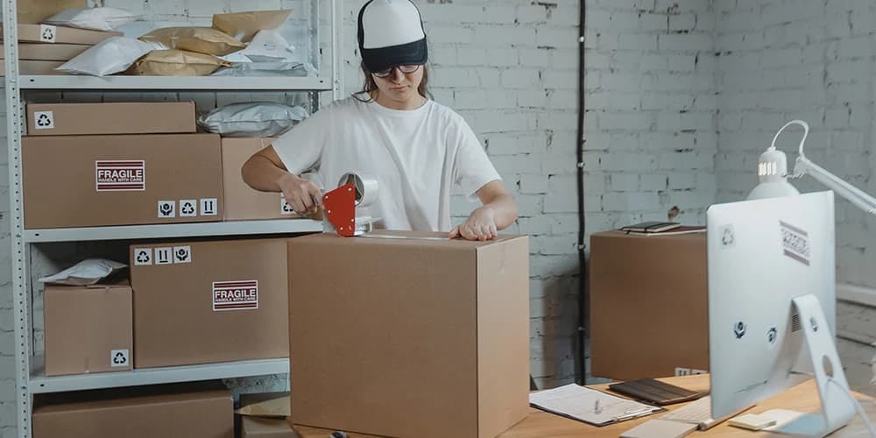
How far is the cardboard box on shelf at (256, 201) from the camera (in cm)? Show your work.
Endpoints: (258, 137), (258, 219)
True span ≈ 25.0 cm
Span in the image = 219 − 137 = 82 px
Focal length ≈ 930 px
Depth = focal length × true span / span in the image = 930 × 25.0 / 82 = 283.5 cm
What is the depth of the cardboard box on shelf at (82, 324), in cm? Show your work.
Endpoints: (89, 285), (89, 373)
True span ≈ 25.7 cm
Span in the image = 373 − 285 = 88 px
Depth = focal length × true span / span in the image = 930 × 25.7 / 88 = 271.6 cm
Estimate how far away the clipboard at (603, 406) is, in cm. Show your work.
Endpoints: (529, 395), (661, 409)
True span ≈ 26.7 cm
Span in the image = √((661 − 529)² + (409 − 395)²) = 133 px
Depth = focal length × true span / span in the image = 930 × 26.7 / 133 = 186.7 cm
